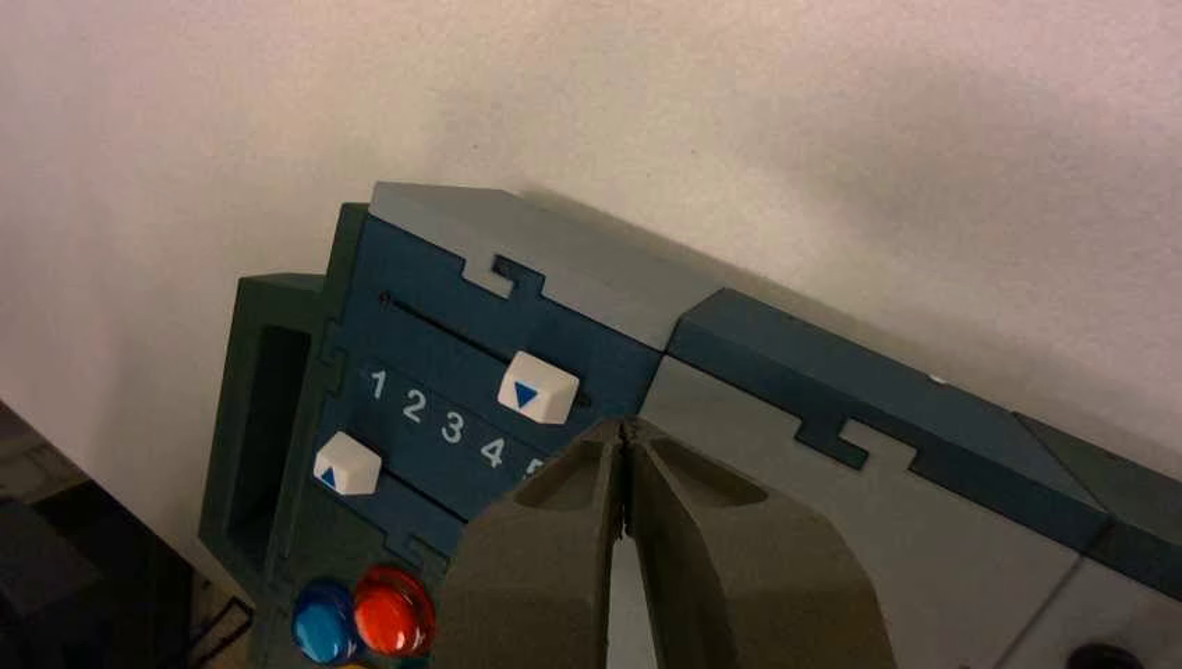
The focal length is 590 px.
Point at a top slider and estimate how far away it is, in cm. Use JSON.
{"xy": [538, 386], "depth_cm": 15.1}
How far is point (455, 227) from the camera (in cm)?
16.7
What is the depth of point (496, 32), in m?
0.24
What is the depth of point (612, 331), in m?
0.15
